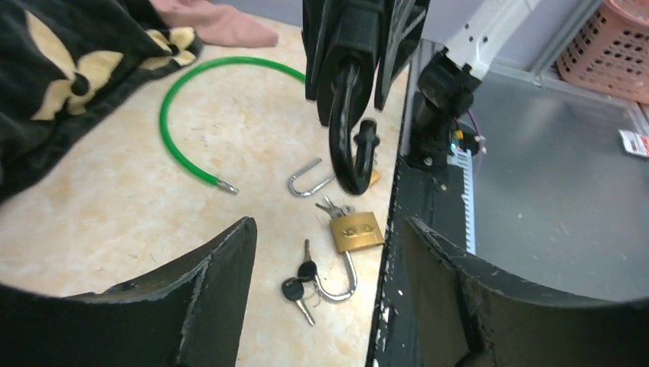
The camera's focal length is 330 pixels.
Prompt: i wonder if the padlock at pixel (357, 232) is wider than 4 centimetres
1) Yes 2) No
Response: 1

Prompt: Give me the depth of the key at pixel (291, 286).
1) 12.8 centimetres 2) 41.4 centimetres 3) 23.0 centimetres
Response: 2

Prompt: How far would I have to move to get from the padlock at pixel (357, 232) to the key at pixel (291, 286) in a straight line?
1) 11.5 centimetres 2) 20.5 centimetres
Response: 1

